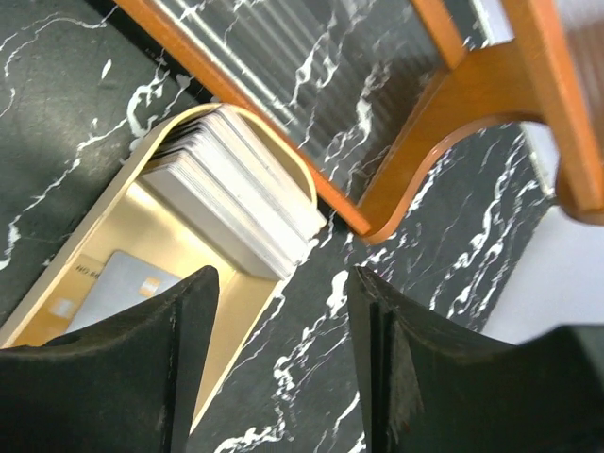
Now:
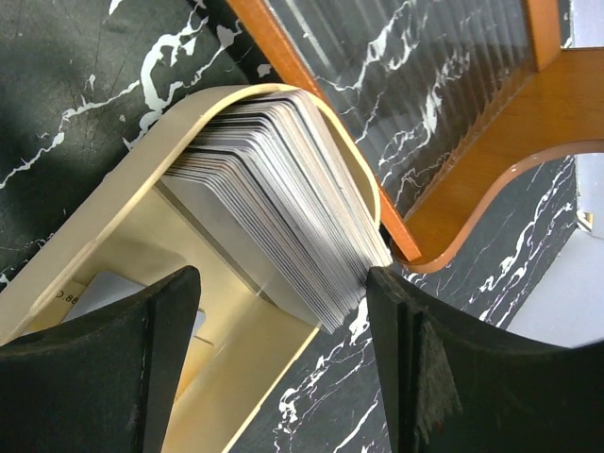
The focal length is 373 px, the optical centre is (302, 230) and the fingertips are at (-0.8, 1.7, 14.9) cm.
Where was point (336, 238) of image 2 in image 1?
[273, 204]
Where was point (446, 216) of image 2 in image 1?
[389, 195]
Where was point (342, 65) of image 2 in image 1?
[276, 89]
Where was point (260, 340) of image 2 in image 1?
[240, 302]
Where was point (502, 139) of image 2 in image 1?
[429, 127]
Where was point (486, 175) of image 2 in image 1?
[416, 157]
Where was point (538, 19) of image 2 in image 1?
[439, 32]
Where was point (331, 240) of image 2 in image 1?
[269, 206]
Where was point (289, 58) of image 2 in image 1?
[223, 87]
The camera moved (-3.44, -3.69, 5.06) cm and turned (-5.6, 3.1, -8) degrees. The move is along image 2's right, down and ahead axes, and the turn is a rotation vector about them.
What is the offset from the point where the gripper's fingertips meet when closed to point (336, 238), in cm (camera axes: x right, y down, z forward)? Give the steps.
In image 1: (273, 204)
Lens distortion: small
Without the rotation = (273, 204) rotated by (5.6, -3.1, 8) degrees = (259, 162)
Parallax in x = 259 - 336 = -77 px
Pixels from centre = 259 - 302 = -43 px
Depth = (focal length * move right - pixels from centre * move ahead) / parallax = (373 * (-3.44) - (-43) * 5.06) / (-77) = (-1283.12 - (-217.58)) / (-77) = -1065.54 / (-77) = 13.8 cm
Right of the camera = (x - centre x) * depth / focal length = (336 - 302) * 13.8 / 373 = 1.3 cm
Down from the camera = (y - centre y) * depth / focal length = (238 - 230) * 13.8 / 373 = 0.3 cm
Offset = (right, down, depth) - fingertips = (1.3, 0.3, 13.8) - (-0.8, 1.7, 14.9) = (2.1, -1.4, -1.1) cm
If I closed now, would that point be between the fingertips? maybe
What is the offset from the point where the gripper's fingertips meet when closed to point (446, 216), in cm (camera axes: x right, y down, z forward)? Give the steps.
In image 1: (389, 195)
Lens distortion: small
Without the rotation = (389, 195) rotated by (5.6, -3.1, 8) degrees = (376, 170)
Parallax in x = 376 - 446 = -70 px
Pixels from centre = 376 - 302 = 74 px
Depth = (focal length * move right - pixels from centre * move ahead) / parallax = (373 * (-3.44) - 74 * 5.06) / (-70) = (-1283.12 - 374.44) / (-70) = -1657.56 / (-70) = 23.7 cm
Right of the camera = (x - centre x) * depth / focal length = (446 - 302) * 23.7 / 373 = 9.1 cm
Down from the camera = (y - centre y) * depth / focal length = (216 - 230) * 23.7 / 373 = -0.9 cm
Offset = (right, down, depth) - fingertips = (9.1, -0.9, 23.7) - (-0.8, 1.7, 14.9) = (9.9, -2.6, 8.8) cm
If I closed now, would that point be between the fingertips? no
